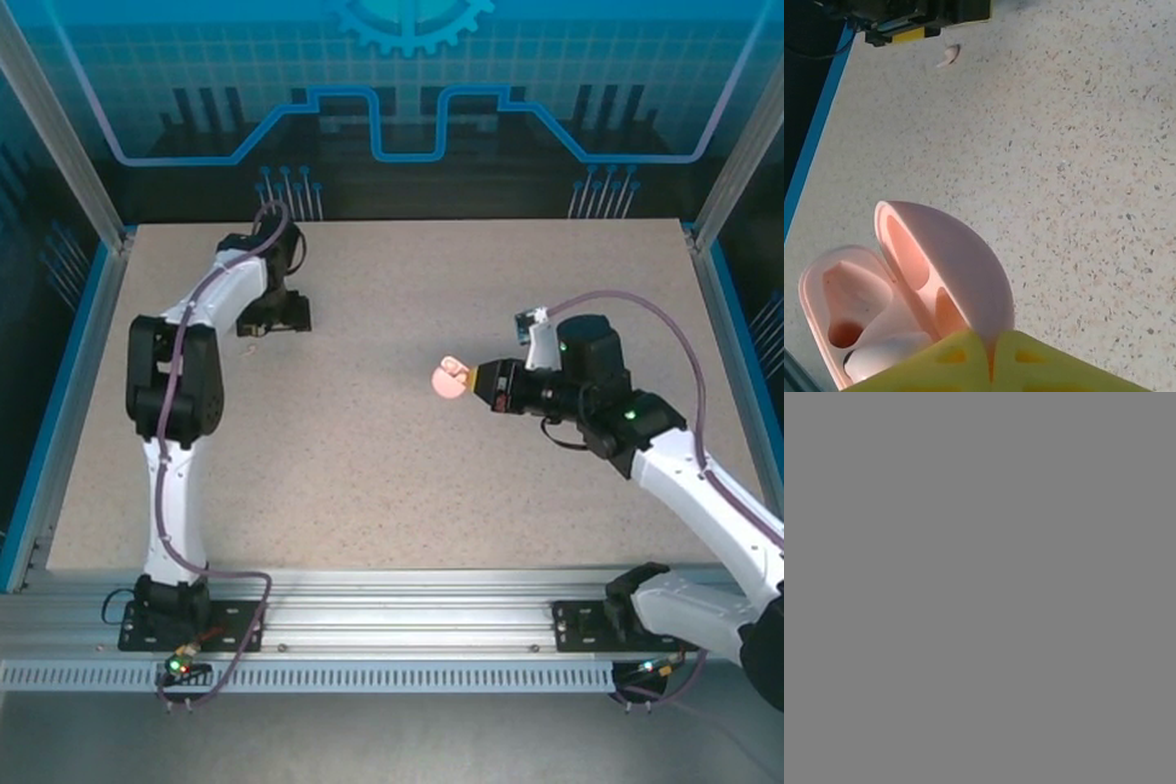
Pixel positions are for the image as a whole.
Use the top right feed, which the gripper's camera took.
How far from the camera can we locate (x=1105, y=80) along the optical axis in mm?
360

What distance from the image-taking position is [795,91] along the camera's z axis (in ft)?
2.46

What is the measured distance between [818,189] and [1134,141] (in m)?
0.47

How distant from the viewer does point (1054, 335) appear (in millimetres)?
333

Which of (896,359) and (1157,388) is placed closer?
(896,359)

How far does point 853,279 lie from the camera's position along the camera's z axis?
0.11 metres

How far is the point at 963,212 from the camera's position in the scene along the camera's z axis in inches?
17.12

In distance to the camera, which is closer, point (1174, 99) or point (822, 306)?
point (822, 306)

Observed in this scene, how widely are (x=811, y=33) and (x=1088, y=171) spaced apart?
0.58 metres

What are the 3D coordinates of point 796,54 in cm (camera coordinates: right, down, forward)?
(-28.9, -22.3, 74.1)

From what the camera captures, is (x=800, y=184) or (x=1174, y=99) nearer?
(x=1174, y=99)

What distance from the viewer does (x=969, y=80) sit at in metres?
0.48

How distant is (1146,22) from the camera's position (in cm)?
34.6

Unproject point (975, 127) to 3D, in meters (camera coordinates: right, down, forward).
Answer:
(-0.004, -0.066, 0.454)

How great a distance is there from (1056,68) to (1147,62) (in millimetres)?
84

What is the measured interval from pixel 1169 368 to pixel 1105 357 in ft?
0.14

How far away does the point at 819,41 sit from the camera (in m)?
0.76
